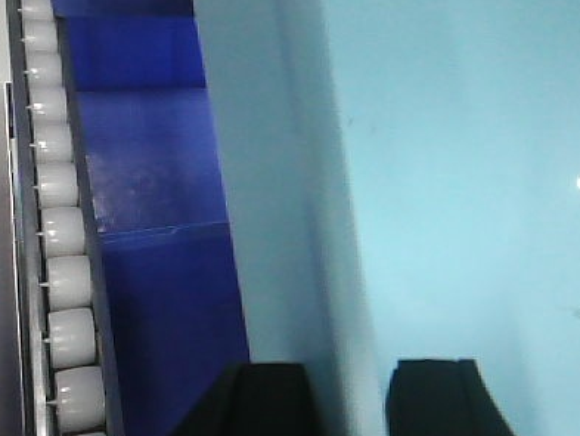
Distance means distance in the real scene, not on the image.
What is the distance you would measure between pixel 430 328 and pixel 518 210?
44 mm

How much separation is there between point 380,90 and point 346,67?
0.012 metres

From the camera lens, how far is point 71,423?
0.378 m

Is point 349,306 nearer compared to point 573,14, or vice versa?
point 349,306

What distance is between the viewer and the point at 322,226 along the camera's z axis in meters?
0.107

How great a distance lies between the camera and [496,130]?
21.1 centimetres

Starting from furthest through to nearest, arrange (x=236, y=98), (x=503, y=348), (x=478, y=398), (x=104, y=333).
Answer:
(x=104, y=333)
(x=503, y=348)
(x=236, y=98)
(x=478, y=398)

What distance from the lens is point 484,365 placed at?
20.0 cm

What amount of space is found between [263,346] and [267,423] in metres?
0.043

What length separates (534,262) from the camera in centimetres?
20.7

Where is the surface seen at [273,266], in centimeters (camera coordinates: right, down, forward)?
(-0.3, 0.9, 13.3)

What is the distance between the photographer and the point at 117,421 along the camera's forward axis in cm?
38.3

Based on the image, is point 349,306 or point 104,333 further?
point 104,333

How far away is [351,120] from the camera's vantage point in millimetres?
207

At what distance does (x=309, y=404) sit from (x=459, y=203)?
0.117 metres

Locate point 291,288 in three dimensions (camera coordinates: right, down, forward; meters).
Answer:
(0.000, 0.012, 0.122)

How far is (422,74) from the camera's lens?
209 millimetres

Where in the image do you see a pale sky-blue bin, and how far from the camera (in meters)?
[546, 173], 0.212 meters
